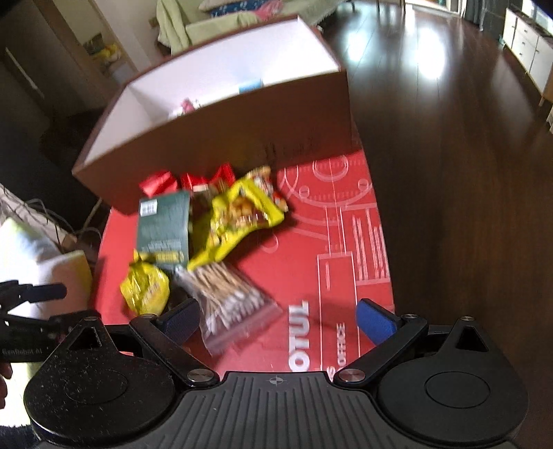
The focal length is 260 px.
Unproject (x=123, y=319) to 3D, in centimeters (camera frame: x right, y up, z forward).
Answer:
(-19.5, -10.3, 27.7)

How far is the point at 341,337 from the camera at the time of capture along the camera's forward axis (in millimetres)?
210

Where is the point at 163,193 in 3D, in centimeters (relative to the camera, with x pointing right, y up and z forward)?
(-14.1, 5.7, 29.7)

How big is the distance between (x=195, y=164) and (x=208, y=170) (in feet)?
0.07

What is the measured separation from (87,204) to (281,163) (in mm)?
1394

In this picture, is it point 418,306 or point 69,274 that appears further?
point 418,306

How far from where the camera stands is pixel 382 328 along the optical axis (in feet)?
0.33

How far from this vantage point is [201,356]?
233mm

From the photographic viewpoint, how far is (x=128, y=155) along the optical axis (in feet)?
0.81

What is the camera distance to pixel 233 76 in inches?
15.80

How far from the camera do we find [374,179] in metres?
1.05

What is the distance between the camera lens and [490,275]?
2.431 ft

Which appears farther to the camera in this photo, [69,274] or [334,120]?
[69,274]

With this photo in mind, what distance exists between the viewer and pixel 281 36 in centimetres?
33.7

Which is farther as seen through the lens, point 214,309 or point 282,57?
point 282,57

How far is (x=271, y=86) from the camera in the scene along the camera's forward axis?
0.20m

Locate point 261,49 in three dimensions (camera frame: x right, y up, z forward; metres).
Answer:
(-0.027, 0.326, 0.358)

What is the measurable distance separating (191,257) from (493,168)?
4.571 feet

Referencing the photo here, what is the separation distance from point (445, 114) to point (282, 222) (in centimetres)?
146.0

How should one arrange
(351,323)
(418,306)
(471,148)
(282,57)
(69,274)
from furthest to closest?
(471,148) → (418,306) → (282,57) → (69,274) → (351,323)

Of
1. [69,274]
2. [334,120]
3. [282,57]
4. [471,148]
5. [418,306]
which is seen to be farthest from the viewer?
[471,148]

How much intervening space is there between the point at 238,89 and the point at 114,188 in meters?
0.28

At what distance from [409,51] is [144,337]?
2.42 metres
